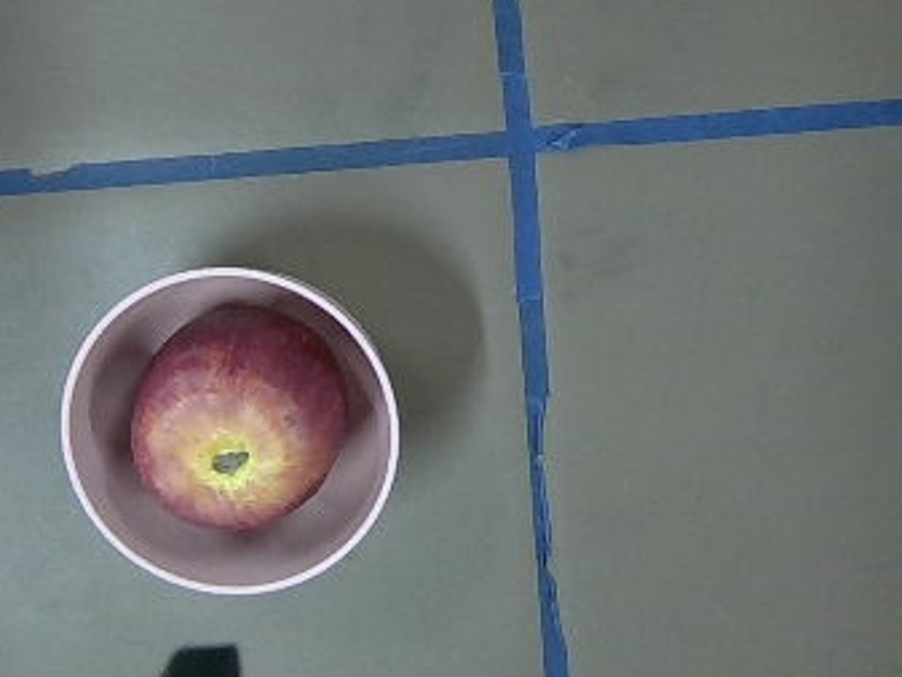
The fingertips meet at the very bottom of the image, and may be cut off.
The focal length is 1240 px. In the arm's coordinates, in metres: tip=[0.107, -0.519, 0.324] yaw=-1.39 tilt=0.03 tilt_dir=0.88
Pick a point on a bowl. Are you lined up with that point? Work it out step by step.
Bowl: pixel (223, 563)
Where the gripper would land: (574, 299)
Offset right in the picture ~ -0.131 m
Offset up in the picture ~ -0.091 m
Picture right, in the arm's axes = (cos(yaw), sin(yaw)) = (cos(-1.39), sin(-1.39)) = (0.180, -0.984)
Picture up, in the arm's axes = (-sin(yaw), cos(yaw)) = (0.984, 0.180)
Move = offset right * picture right + offset up * picture up = -0.131 * (0.180, -0.984) + (-0.091) * (0.984, 0.180) = (-0.113, 0.113) m
New position = tip + move = (0.107, -0.519) + (-0.113, 0.113) = (-0.006, -0.406) m
Length of the move = sqrt((-0.113)**2 + 0.113**2) = 0.160 m
Lined up (within 0.02 m)? 0.160 >= 0.02, so no
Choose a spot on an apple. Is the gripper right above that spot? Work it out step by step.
Apple: pixel (239, 424)
Where the gripper would land: (574, 299)
Offset right in the picture ~ -0.117 m
Offset up in the picture ~ -0.032 m
Picture right, in the arm's axes = (cos(yaw), sin(yaw)) = (cos(-1.39), sin(-1.39)) = (0.180, -0.984)
Picture up, in the arm's axes = (-sin(yaw), cos(yaw)) = (0.984, 0.180)
Move = offset right * picture right + offset up * picture up = -0.117 * (0.180, -0.984) + (-0.032) * (0.984, 0.180) = (-0.053, 0.109) m
New position = tip + move = (0.107, -0.519) + (-0.053, 0.109) = (0.054, -0.410) m
Length of the move = sqrt((-0.053)**2 + 0.109**2) = 0.121 m
Lined up (within 0.02 m)? 0.121 >= 0.02, so no
